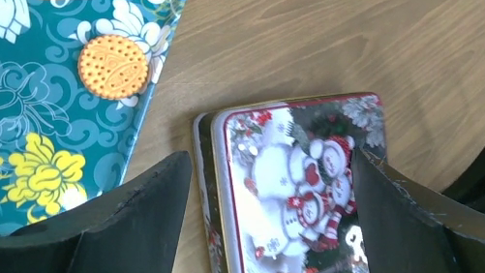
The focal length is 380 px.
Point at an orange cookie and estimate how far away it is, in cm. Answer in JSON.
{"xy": [112, 67], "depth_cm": 27.5}
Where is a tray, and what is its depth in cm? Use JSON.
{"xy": [45, 145], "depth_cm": 26.1}
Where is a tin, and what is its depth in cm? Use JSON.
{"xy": [274, 159], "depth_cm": 29.3}
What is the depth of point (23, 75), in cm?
25.5
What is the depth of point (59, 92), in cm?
26.6
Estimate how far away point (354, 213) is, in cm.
33.4
